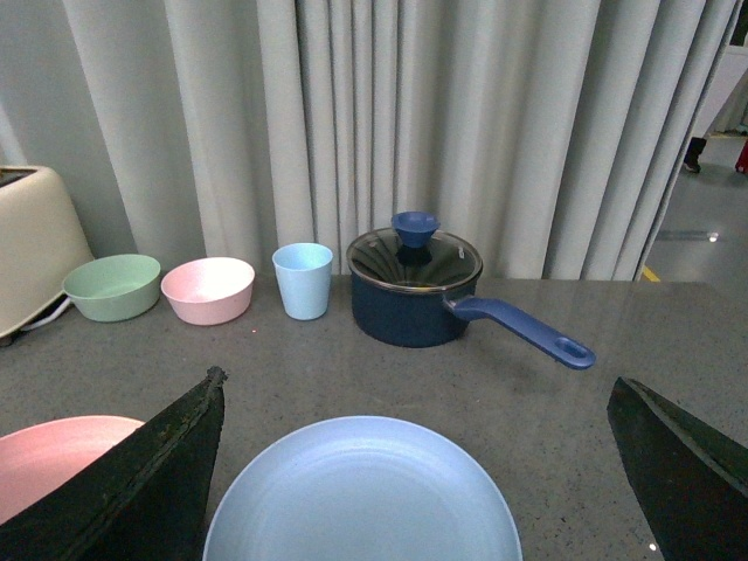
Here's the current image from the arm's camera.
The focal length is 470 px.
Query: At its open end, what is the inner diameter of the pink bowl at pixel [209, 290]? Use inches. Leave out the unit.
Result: 4.1
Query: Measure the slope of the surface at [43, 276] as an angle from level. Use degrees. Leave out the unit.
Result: 87
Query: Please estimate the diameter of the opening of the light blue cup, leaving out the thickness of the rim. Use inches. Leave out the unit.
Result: 3.1
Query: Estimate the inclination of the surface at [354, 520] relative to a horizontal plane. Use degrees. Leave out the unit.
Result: 1
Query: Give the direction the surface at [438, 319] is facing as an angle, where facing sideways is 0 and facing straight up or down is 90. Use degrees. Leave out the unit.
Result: 8
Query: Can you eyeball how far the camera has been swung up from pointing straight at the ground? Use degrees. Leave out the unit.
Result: 62
